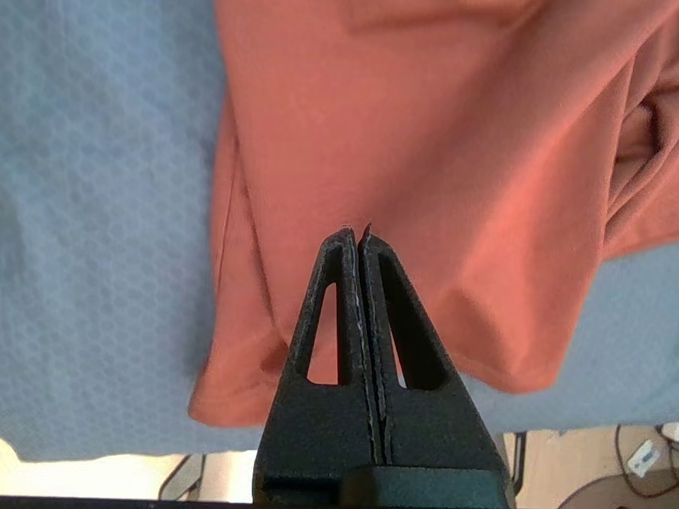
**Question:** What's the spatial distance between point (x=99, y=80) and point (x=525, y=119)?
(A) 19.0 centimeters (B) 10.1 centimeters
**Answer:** (A) 19.0 centimeters

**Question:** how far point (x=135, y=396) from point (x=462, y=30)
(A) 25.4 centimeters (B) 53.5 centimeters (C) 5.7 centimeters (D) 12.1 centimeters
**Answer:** (A) 25.4 centimeters

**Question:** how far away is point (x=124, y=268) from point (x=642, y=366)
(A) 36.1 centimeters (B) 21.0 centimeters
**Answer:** (A) 36.1 centimeters

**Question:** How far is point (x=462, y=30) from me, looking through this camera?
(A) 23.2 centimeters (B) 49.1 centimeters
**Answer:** (A) 23.2 centimeters

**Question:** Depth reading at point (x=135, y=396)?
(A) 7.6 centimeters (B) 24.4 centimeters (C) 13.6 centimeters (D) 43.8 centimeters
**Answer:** (B) 24.4 centimeters

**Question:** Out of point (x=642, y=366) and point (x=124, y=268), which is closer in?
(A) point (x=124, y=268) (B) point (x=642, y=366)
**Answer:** (A) point (x=124, y=268)

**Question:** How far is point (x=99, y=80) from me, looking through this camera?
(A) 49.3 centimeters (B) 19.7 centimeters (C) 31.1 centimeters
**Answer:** (B) 19.7 centimeters

